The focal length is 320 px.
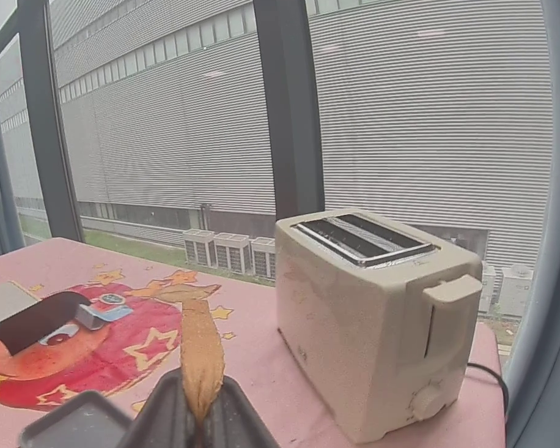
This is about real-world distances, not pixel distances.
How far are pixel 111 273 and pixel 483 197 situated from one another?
832 millimetres

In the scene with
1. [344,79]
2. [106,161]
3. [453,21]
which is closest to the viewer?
[453,21]

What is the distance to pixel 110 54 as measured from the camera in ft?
3.633

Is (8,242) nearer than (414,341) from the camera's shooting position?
No

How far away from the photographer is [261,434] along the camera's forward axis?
6.3 centimetres

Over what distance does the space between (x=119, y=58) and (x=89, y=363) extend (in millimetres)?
1215

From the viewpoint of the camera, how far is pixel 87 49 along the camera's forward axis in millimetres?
1164

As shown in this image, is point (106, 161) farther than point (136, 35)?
Yes

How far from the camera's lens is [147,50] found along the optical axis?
39.90 inches

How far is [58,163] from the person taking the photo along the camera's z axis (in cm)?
147.1

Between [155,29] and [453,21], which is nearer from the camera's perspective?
[453,21]

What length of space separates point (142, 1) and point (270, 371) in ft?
4.162

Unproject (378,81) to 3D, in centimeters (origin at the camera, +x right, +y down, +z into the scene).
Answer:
(23.9, -32.2, 70.3)

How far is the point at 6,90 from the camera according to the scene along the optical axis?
1620 mm

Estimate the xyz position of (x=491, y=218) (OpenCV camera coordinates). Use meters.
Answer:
(0.476, -0.009, 0.672)

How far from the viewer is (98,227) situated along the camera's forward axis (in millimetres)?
1526

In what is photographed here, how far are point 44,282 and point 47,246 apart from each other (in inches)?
11.20

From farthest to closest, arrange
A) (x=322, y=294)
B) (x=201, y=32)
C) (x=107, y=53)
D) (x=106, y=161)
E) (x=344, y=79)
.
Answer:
(x=106, y=161)
(x=107, y=53)
(x=201, y=32)
(x=344, y=79)
(x=322, y=294)

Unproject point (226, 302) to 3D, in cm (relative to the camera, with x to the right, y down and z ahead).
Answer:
(-8.5, 12.9, 51.2)

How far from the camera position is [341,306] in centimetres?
26.8

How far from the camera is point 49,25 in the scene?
125.9 centimetres

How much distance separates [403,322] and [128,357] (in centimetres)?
33.5

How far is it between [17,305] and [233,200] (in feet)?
2.371
